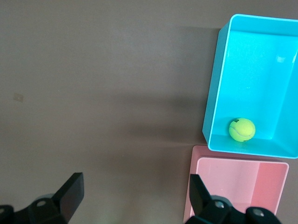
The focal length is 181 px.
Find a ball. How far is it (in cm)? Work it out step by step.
Pixel: (241, 130)
Edge pixels: (242, 118), (242, 142)
Size in the image = 142 − 118 = 24 px
True size ≈ 6.6 cm
Depth = focal length × true size ÷ size in the image = 181 × 6.6 ÷ 24 = 49.8 cm
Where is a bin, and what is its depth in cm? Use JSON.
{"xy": [215, 89], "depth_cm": 45.8}
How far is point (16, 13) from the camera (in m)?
0.487
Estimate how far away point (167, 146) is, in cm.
56.7
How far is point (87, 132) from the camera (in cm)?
56.3
